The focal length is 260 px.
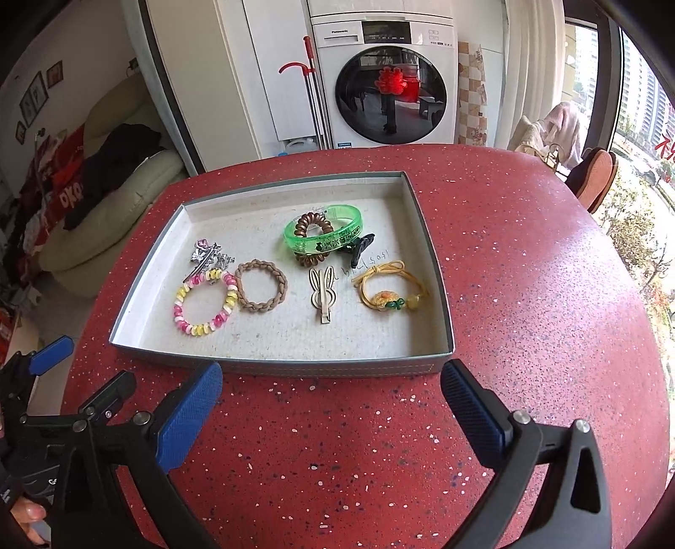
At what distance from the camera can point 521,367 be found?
15.4 centimetres

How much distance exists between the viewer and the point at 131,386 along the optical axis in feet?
0.420

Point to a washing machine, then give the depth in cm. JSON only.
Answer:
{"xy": [384, 80], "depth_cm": 82.7}

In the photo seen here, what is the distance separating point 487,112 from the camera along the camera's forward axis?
916 mm

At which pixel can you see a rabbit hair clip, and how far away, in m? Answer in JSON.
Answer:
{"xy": [323, 296], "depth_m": 0.210}

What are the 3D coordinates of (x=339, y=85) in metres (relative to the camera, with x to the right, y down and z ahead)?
(0.039, -0.868, 0.861)

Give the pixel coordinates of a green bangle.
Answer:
[323, 239]

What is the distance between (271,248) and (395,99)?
3.521 ft

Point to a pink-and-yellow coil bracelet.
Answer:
(206, 303)

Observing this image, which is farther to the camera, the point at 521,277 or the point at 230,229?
the point at 230,229

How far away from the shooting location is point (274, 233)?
0.275 m

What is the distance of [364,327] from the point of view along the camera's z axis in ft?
0.635

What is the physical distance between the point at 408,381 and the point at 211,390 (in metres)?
0.130

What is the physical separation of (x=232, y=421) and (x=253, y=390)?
3.0cm

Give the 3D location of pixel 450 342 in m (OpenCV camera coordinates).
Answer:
(0.072, 0.032, 0.142)

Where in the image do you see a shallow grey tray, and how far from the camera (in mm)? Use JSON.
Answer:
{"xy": [338, 366], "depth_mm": 151}

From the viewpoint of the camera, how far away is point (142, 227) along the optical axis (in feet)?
1.193

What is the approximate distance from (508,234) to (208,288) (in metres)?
0.326

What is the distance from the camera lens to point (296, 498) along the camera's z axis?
128 millimetres

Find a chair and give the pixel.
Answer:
(593,178)

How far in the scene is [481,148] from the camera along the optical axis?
358 mm

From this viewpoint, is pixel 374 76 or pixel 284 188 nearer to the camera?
pixel 284 188

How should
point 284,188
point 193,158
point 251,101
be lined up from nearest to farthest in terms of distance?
1. point 284,188
2. point 251,101
3. point 193,158
